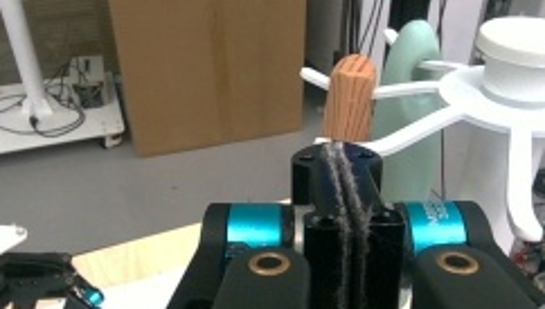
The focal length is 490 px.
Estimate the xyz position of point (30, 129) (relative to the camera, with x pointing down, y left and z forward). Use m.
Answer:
(-0.103, 1.011, 2.060)

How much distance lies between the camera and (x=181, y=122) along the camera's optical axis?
2.003 metres

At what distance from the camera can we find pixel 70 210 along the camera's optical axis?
1730 mm

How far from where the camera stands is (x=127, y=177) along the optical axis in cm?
190.1

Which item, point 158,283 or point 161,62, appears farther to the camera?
point 161,62

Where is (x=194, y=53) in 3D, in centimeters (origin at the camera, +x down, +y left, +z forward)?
(-38.5, 29.5, 187.8)

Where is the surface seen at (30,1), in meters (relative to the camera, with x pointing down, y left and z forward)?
(-0.681, 1.077, 2.204)

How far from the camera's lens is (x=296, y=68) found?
2067mm

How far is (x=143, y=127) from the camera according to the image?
6.414 ft

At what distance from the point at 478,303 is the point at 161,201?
1.767 meters

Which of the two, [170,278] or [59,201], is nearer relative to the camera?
[170,278]

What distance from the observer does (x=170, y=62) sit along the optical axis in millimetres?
1860

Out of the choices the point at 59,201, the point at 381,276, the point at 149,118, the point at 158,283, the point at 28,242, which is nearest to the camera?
the point at 381,276

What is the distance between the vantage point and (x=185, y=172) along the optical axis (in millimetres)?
1930

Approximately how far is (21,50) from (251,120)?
962mm

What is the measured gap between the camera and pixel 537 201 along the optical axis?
177.0 centimetres

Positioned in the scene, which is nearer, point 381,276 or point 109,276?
point 381,276

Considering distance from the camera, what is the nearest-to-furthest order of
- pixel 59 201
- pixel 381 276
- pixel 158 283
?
1. pixel 381 276
2. pixel 158 283
3. pixel 59 201

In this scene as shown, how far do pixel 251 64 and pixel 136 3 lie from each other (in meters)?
0.498

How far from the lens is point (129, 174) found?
1.910 meters

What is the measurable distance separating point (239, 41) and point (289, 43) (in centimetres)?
21.3

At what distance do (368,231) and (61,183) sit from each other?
1.964 meters

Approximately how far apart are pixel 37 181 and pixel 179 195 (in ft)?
1.841
